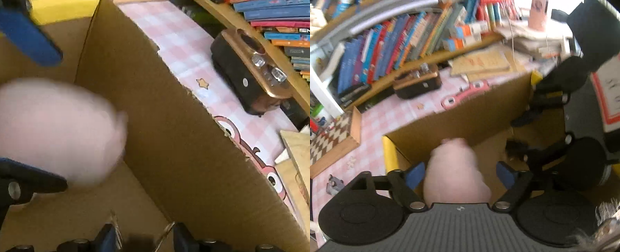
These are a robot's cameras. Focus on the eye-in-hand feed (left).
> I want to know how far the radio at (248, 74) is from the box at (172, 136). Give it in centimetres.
22.5
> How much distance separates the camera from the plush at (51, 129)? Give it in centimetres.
15.0
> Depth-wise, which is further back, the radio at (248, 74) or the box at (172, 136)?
radio
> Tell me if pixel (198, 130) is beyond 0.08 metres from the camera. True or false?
True
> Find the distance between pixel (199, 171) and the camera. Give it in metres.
0.165
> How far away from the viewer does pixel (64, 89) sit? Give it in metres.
0.176
